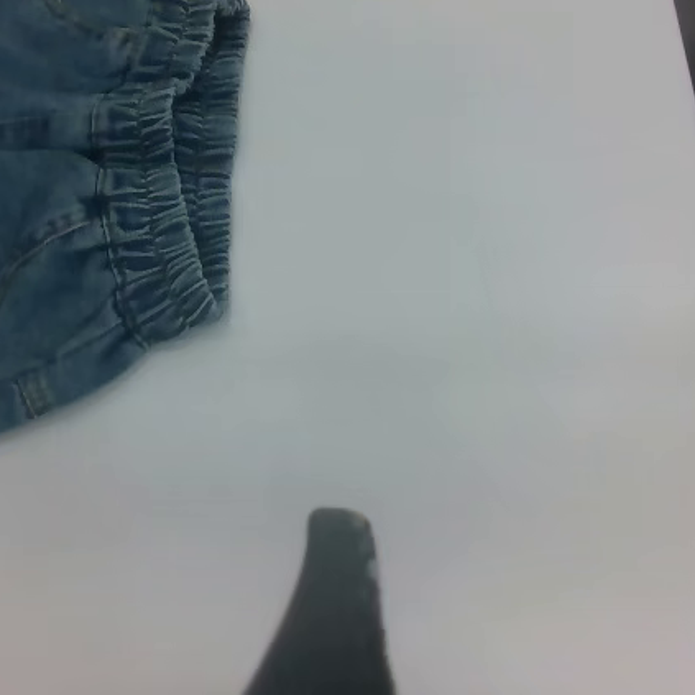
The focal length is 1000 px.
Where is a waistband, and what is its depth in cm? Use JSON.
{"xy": [165, 128], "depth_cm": 54.4}
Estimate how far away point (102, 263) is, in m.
0.50
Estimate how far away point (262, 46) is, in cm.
59.8
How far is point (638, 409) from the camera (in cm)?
45.7
